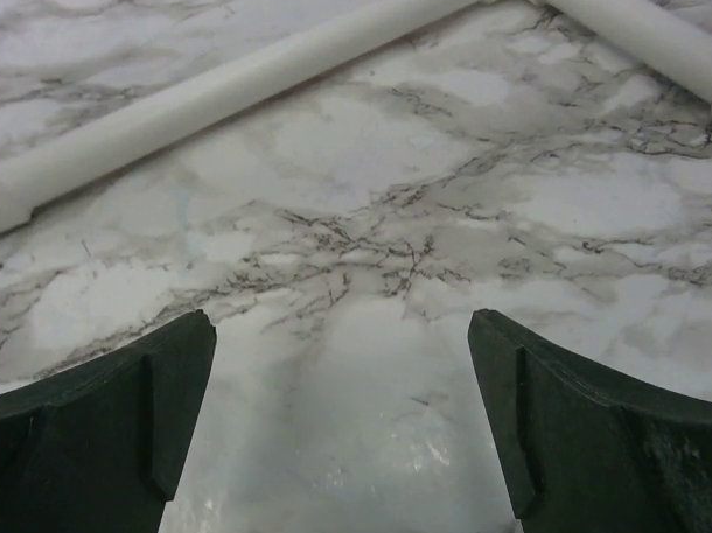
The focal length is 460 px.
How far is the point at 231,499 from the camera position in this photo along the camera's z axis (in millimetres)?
165

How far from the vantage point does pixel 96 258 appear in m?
0.221

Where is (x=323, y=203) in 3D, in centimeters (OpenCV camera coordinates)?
(-1.6, -3.1, 22.9)

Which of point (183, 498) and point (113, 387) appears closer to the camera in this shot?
point (113, 387)

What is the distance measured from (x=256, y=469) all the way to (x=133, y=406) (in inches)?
3.31

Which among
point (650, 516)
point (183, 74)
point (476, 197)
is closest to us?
point (650, 516)

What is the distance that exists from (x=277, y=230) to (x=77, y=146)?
0.354 feet

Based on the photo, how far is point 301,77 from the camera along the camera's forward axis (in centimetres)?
26.0

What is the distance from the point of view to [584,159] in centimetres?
23.2

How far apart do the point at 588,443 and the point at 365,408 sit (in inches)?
4.44

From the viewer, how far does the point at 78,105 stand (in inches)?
10.94

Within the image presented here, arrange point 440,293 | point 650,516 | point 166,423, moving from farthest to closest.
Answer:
point 440,293, point 166,423, point 650,516

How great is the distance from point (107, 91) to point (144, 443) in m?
0.255

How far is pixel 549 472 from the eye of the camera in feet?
0.297

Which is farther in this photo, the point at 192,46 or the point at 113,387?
the point at 192,46

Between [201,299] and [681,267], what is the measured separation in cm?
21.4

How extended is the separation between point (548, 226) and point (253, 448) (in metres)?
0.161

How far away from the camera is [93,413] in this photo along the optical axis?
0.085m

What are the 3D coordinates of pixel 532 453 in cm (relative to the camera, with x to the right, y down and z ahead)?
(3.8, 4.0, 9.8)

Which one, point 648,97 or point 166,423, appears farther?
point 648,97

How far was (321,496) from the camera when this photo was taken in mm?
164

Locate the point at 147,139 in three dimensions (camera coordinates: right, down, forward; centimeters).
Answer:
(-10.8, -6.6, 23.7)

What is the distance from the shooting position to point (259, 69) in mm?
247
